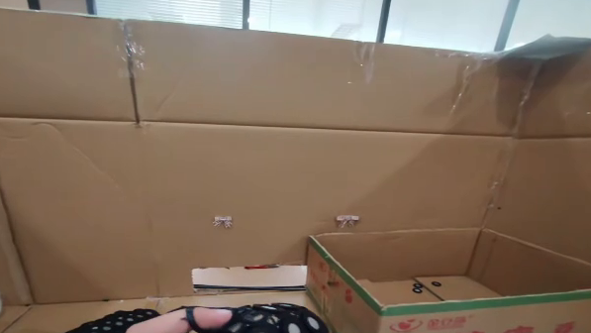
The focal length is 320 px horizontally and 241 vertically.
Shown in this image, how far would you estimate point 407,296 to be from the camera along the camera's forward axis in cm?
61.2

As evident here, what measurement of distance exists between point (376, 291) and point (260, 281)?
0.262m

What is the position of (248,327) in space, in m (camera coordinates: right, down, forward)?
(-0.023, 0.105, 0.137)

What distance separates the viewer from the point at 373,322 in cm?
36.1

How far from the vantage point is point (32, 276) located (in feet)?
1.656

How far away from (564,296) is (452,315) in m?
0.165

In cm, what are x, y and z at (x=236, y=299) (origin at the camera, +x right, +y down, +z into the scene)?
(-11.4, 33.9, 54.6)

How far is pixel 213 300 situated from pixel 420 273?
1.553 ft

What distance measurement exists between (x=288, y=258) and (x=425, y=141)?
0.397 metres

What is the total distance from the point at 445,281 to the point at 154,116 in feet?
2.414

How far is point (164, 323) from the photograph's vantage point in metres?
0.114

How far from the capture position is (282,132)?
0.575m

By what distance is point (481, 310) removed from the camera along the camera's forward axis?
381 millimetres

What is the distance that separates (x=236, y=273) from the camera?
0.756 meters

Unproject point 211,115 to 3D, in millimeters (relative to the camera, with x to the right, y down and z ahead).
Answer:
(-138, -102, 541)

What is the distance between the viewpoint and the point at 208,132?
542mm

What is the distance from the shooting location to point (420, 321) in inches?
14.15

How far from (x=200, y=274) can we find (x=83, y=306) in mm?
307
